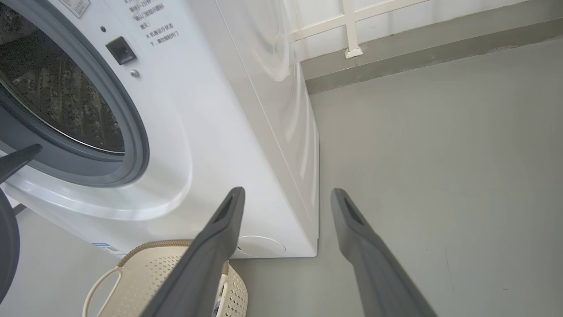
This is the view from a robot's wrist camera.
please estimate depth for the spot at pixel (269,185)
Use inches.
11.4

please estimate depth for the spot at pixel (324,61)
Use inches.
39.3

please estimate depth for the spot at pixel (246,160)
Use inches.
10.3

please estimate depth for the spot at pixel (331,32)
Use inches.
37.0

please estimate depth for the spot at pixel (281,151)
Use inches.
12.2

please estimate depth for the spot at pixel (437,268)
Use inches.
14.3

